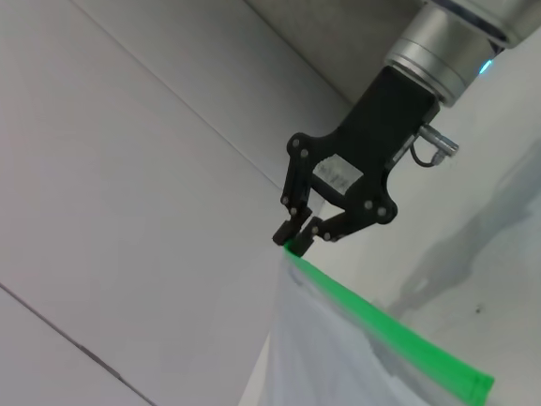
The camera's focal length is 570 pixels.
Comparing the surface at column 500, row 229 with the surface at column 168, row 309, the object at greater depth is the surface at column 168, row 309.
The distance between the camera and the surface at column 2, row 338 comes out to 48.9cm.
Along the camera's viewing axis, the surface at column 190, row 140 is 76.9cm out.
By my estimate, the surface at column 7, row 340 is 49.0cm from the camera.
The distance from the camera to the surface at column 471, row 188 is 50.1cm.
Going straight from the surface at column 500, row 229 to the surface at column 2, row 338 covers 41.0cm.
